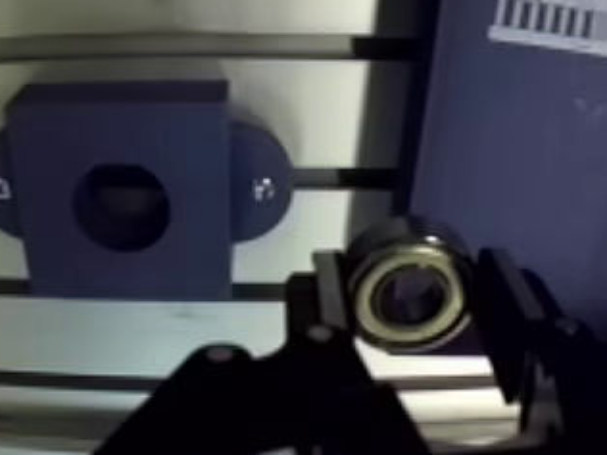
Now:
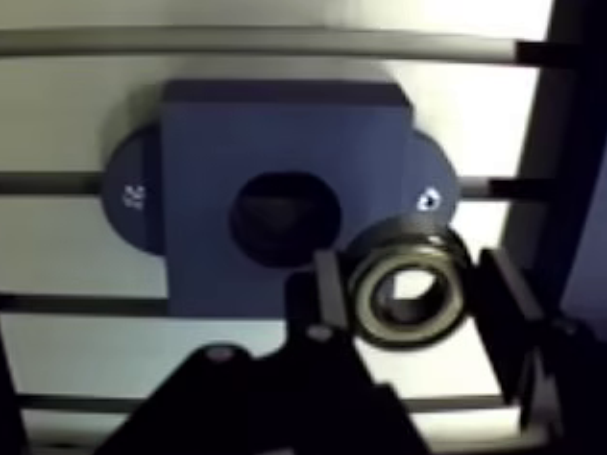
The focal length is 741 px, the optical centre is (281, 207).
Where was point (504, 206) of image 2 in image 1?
[346, 194]
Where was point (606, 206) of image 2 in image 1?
[452, 195]
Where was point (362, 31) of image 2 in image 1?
[193, 34]
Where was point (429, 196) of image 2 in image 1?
[264, 186]
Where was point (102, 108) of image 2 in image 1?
out of view
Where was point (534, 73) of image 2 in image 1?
[363, 67]
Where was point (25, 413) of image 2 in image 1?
out of view
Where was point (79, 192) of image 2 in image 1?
out of view
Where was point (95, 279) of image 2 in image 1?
out of view
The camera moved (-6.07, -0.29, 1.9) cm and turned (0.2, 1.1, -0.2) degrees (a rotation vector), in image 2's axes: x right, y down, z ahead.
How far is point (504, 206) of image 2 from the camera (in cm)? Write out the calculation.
Same point in image 1: (346, 194)
Lens distortion: too large to triangulate
Estimated depth ≈ 25.6 cm
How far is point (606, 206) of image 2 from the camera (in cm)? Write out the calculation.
Same point in image 1: (452, 195)
Lens distortion: too large to triangulate
Estimated depth ≈ 25.2 cm
